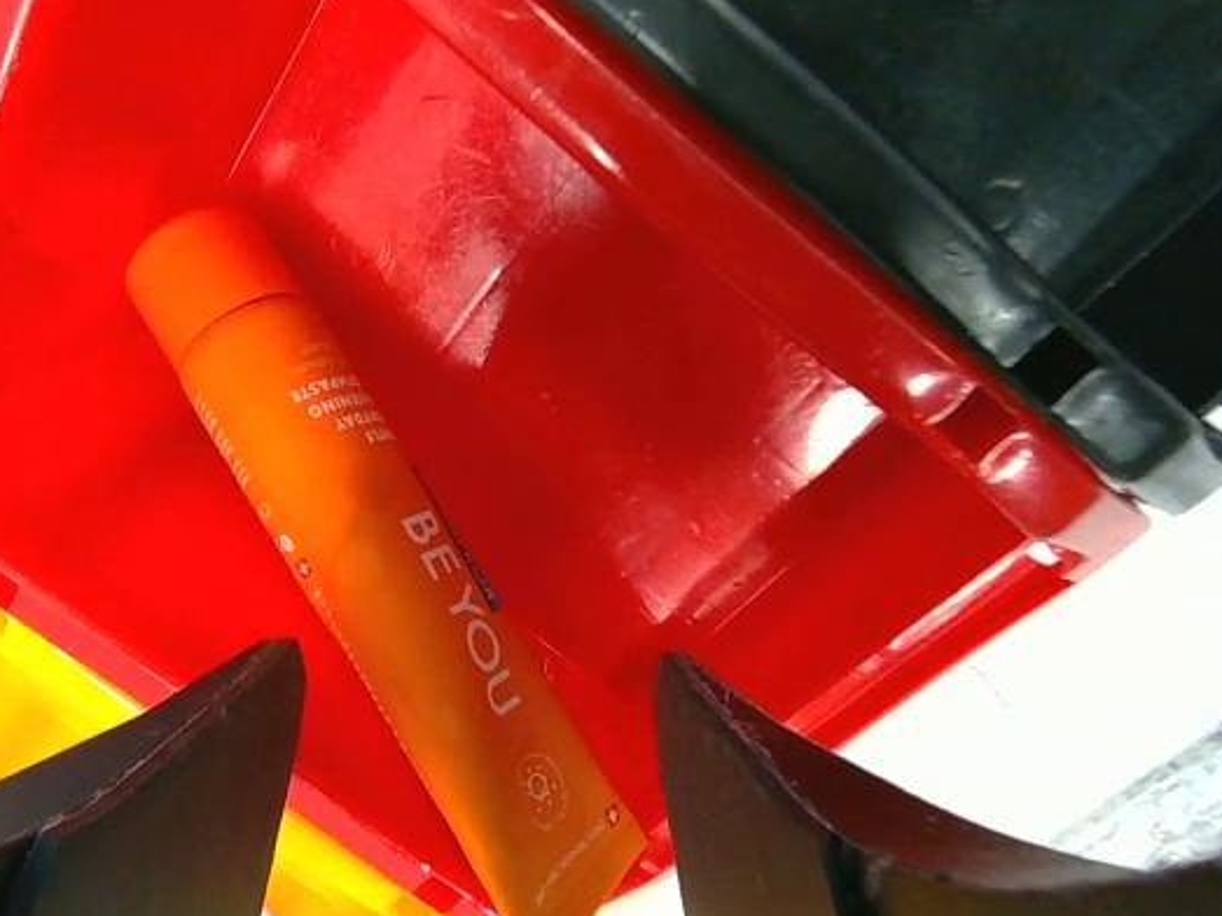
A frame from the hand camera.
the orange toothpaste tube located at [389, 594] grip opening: 2.7 cm
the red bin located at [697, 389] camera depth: 18.5 cm
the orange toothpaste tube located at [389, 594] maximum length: 14.8 cm
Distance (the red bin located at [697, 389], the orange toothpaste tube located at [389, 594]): 7.5 cm
